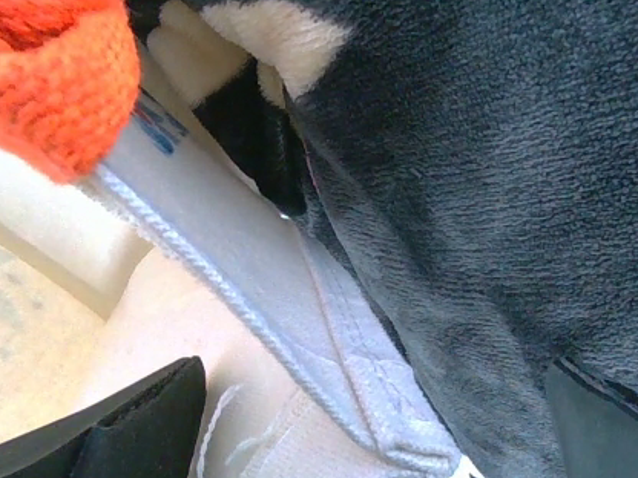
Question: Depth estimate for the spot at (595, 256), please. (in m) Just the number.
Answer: 0.125

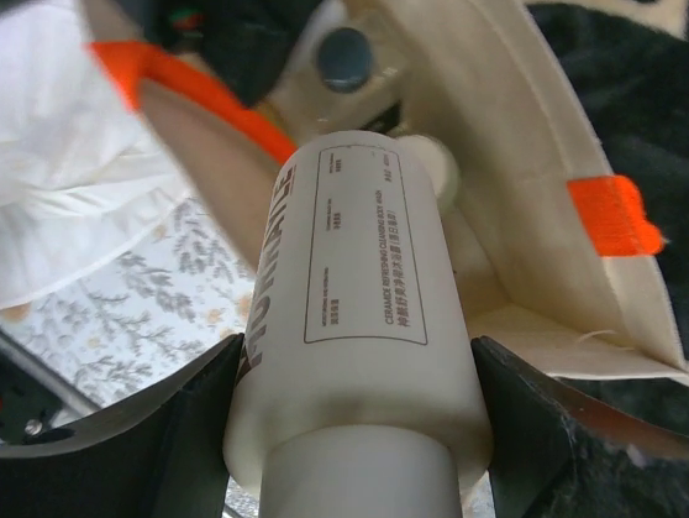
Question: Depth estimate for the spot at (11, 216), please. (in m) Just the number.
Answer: 0.501

